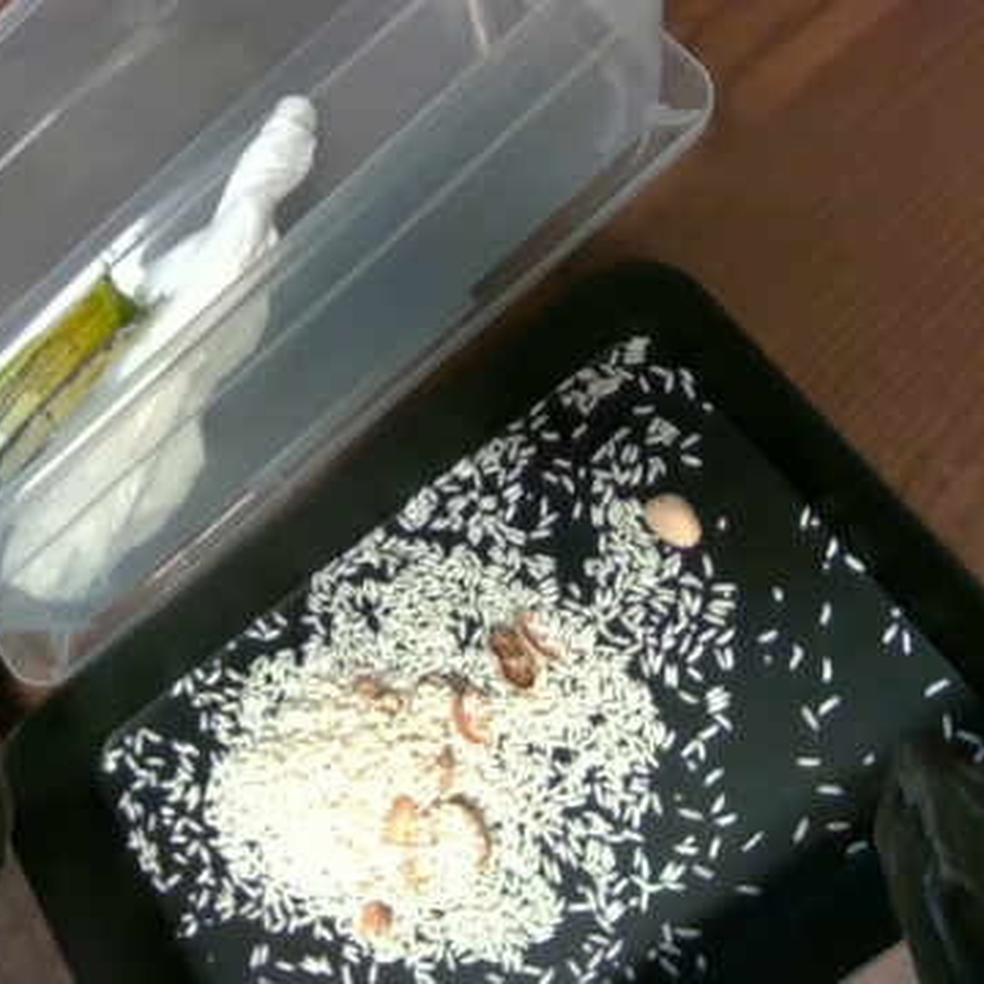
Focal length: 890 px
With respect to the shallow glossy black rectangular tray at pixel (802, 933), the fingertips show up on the left side of the frame.
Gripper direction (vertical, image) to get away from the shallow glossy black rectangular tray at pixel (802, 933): up.
